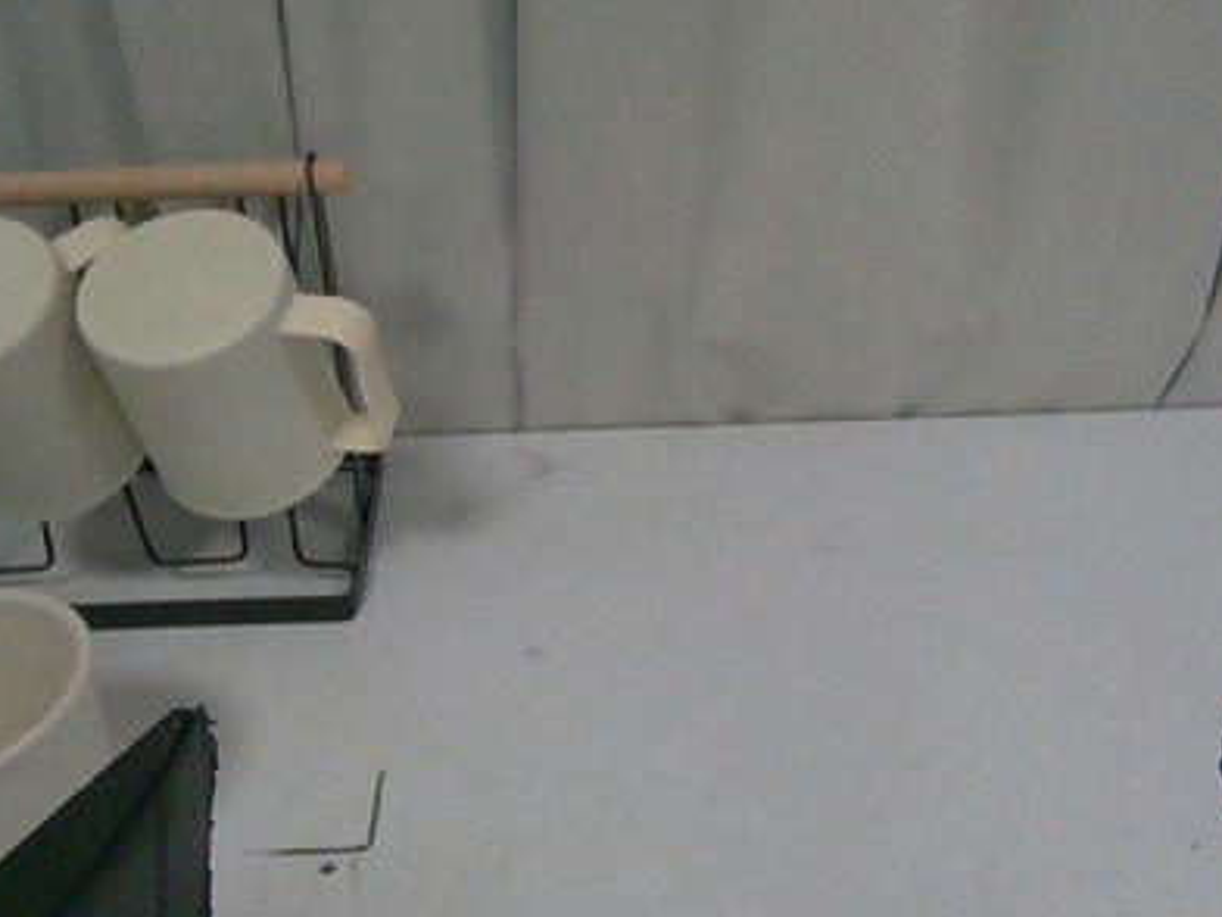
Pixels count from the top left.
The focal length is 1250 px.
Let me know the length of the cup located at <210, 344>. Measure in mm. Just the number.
117
